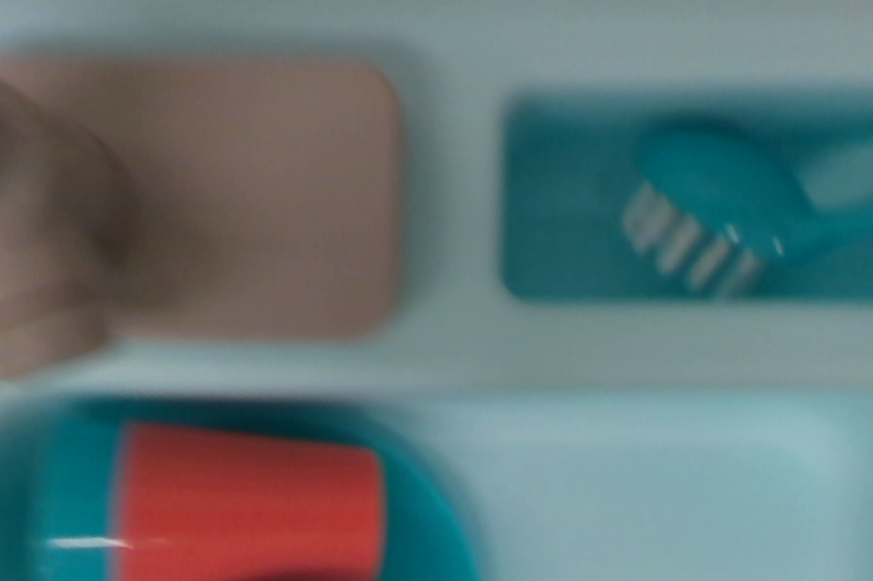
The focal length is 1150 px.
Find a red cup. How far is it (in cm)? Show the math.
Location: (222, 513)
Edges: (115, 515), (384, 520)
Span in the image = sqrt((384 - 115)**2 + (520 - 515)**2) = 269 px
Actual span ~ 5.5 cm
Distance from the camera = focal length * actual span / span in the image = 1150 * 5.5 / 269 = 23.5 cm
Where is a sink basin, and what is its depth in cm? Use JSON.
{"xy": [739, 576], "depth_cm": 27.8}
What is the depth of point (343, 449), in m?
0.25
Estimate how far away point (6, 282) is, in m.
0.16
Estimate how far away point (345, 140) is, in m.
0.20
